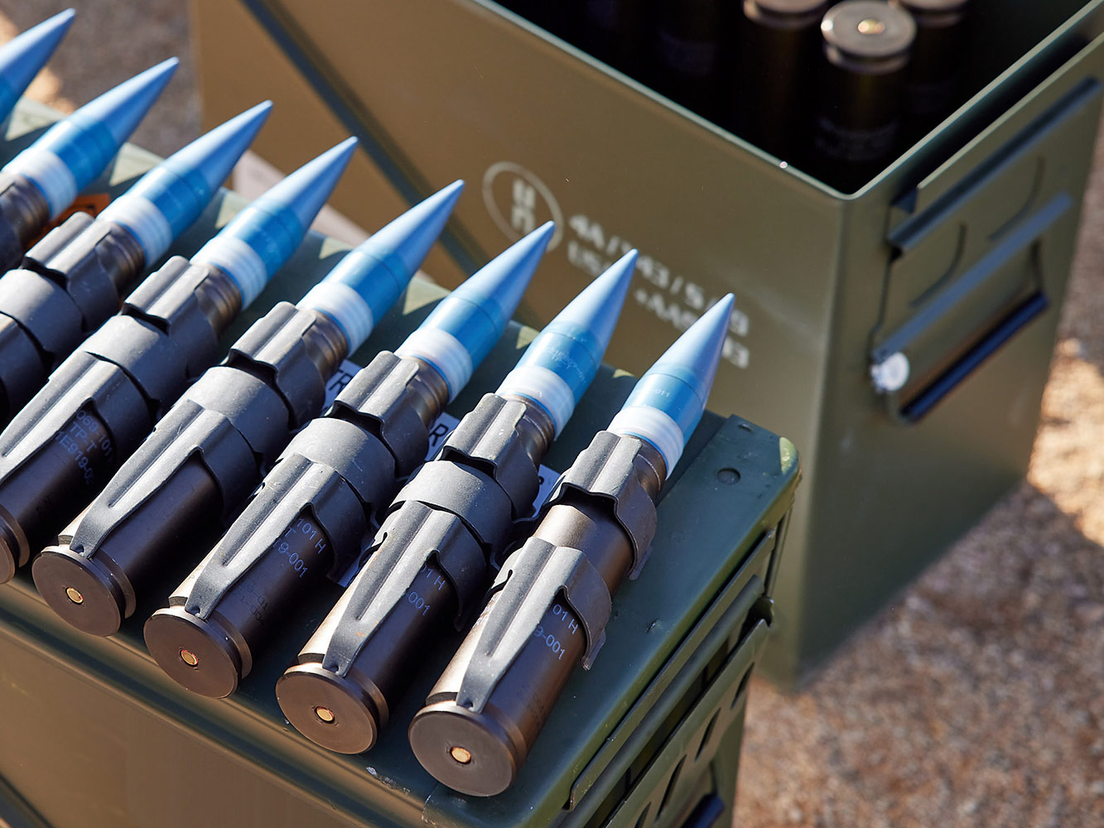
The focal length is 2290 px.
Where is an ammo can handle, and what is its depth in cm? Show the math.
Location: (987, 341)
Edge pixels: (893, 411), (1072, 202)
Apparent span = sqrt((1072 - 893)**2 + (411 - 202)**2) = 275 px
Physical span ~ 11.9 cm
Distance from the camera = focal length * physical span / apparent span = 2290 * 11.9 / 275 = 99.1 cm
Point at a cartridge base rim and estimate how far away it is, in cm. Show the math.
Location: (469, 738)
Edge pixels: (412, 719), (512, 780)
Apparent span = sqrt((512 - 412)**2 + (780 - 719)**2) = 117 px
Physical span ~ 3.3 cm
Distance from the camera = focal length * physical span / apparent span = 2290 * 3.3 / 117 = 64.6 cm
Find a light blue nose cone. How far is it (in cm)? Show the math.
Location: (571, 344)
Edge pixels: (533, 401), (634, 252)
Apparent span = sqrt((634 - 533)**2 + (401 - 252)**2) = 180 px
Physical span ~ 5.9 cm
Distance from the camera = focal length * physical span / apparent span = 2290 * 5.9 / 180 = 75.1 cm
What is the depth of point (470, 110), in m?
1.046
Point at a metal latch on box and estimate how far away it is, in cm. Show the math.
Location: (979, 250)
Edge pixels: (886, 406), (1085, 78)
Apparent span = sqrt((1085 - 886)**2 + (406 - 78)**2) = 384 px
Physical span ~ 16.2 cm
Distance from the camera = focal length * physical span / apparent span = 2290 * 16.2 / 384 = 96.6 cm
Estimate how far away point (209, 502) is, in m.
0.716
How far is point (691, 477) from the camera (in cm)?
74.2
